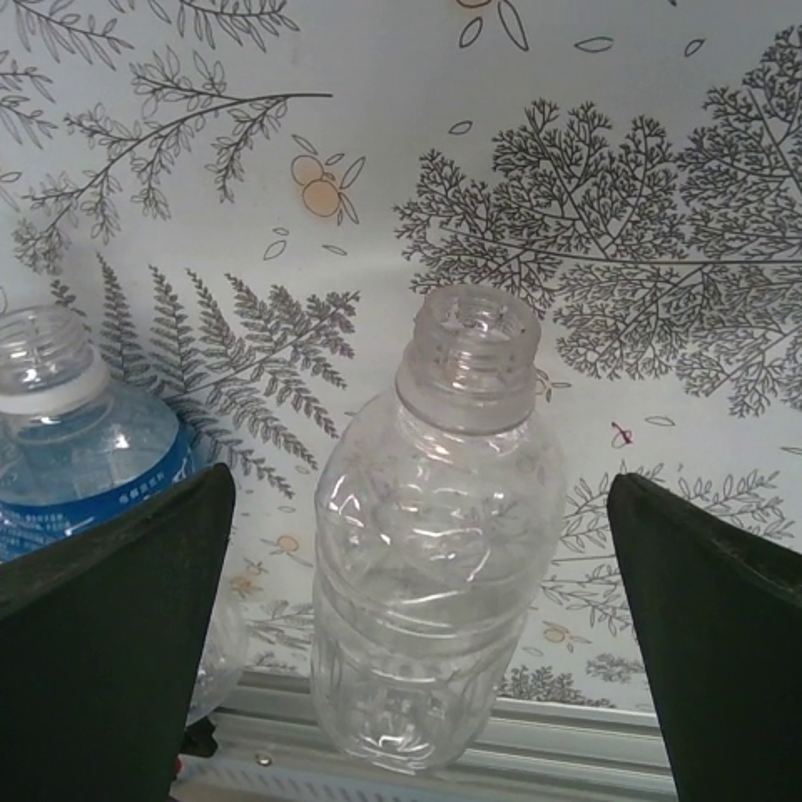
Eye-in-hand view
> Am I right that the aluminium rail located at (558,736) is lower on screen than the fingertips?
yes
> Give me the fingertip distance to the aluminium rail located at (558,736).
19.6 cm
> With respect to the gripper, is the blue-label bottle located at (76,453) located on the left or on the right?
left
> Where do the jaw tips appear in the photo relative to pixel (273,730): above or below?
above
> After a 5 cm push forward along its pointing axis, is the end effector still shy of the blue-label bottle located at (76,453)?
no
